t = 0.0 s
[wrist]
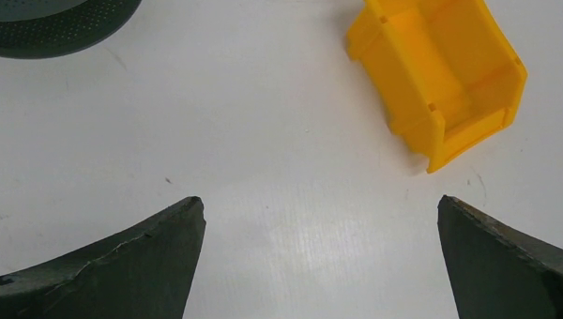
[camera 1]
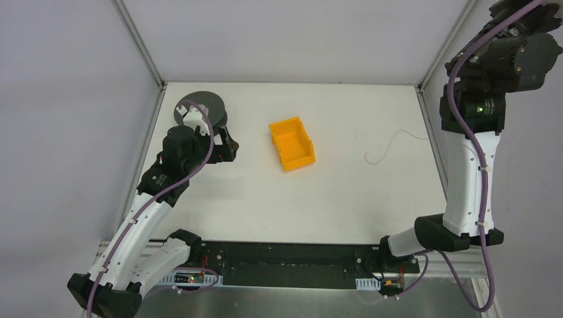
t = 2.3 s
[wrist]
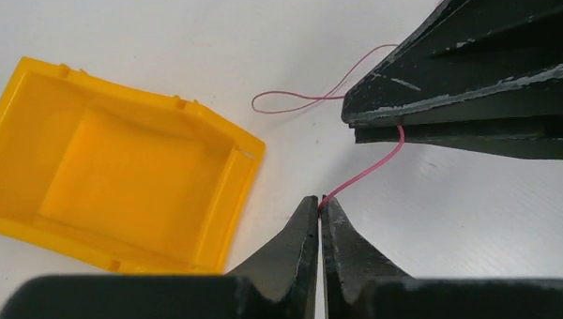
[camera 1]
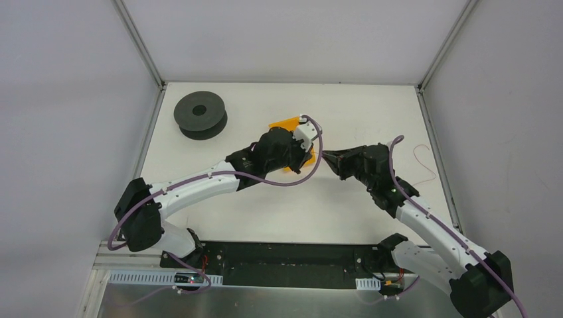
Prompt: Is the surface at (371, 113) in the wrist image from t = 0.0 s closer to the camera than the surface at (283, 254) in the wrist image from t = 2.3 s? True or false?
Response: false

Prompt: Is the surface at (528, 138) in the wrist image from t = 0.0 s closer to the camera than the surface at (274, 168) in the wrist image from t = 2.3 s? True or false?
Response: false

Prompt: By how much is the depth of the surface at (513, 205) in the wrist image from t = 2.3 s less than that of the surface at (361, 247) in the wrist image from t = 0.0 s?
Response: 5.8 cm

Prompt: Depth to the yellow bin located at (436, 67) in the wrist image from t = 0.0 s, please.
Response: 43.9 cm

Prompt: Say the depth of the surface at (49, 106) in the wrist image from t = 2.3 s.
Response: 33.2 cm

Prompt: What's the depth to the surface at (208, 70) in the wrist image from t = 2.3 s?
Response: 38.4 cm

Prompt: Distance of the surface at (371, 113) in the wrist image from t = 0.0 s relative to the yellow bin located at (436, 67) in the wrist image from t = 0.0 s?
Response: 9.9 cm

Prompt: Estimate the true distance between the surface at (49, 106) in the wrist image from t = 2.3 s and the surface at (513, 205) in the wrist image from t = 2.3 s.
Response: 38.4 cm

